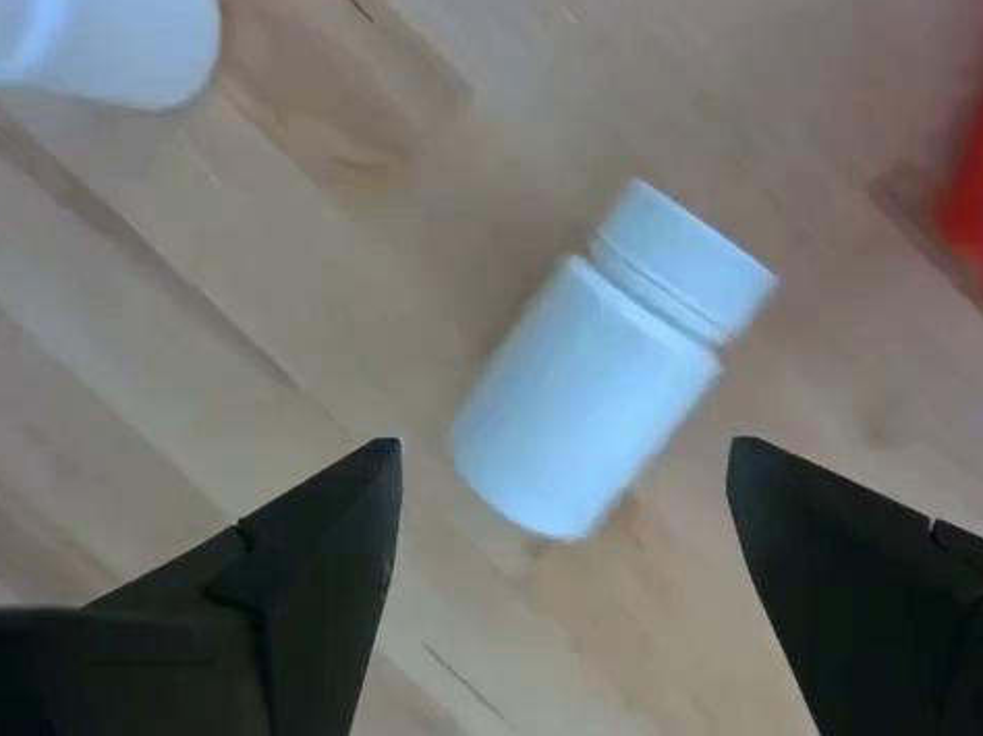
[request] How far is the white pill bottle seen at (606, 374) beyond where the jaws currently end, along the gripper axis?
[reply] 24 mm
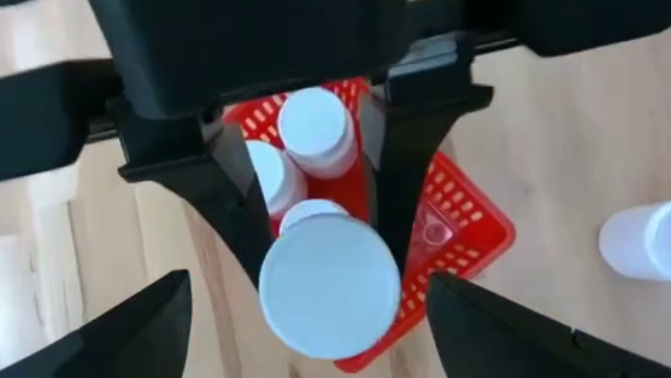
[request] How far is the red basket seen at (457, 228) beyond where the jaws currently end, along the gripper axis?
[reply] 147 mm
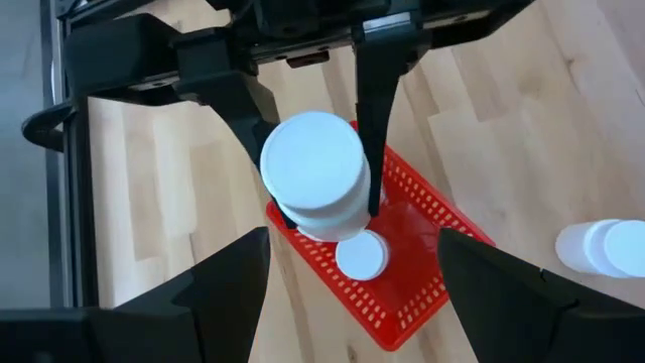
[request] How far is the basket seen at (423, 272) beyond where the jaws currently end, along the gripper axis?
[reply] 151 mm
